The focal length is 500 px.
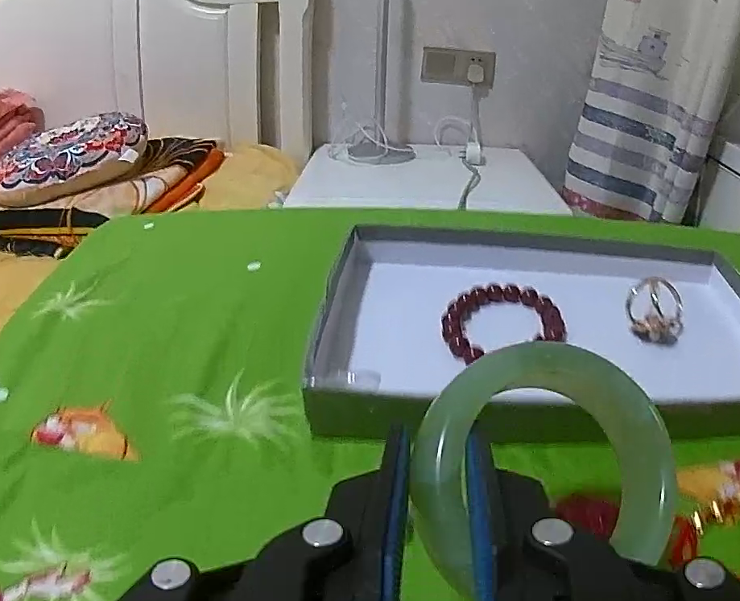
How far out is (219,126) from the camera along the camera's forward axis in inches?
45.40

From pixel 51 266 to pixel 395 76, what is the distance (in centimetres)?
85.9

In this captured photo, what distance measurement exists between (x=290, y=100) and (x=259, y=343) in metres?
0.970

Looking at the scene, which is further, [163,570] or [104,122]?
[104,122]

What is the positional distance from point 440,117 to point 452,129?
4.4 cm

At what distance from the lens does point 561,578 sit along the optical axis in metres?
0.063

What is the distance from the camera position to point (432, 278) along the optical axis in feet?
1.122

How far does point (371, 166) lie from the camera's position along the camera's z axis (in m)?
1.030

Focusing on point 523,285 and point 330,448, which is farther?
point 523,285

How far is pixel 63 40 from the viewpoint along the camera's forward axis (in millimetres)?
1012

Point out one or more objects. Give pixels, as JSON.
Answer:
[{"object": "jade bangle", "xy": [546, 431]}]

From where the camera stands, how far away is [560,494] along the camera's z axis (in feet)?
0.629

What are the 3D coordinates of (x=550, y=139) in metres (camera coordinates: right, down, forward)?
(0.449, -0.416, 1.161)

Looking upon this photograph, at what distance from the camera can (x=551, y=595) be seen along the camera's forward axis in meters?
0.061

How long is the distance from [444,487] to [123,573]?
14.8 centimetres

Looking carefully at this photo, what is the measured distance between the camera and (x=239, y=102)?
1.114 metres

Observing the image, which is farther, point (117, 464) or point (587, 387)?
point (117, 464)

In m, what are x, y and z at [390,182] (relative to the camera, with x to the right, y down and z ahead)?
(0.036, -0.230, 0.950)
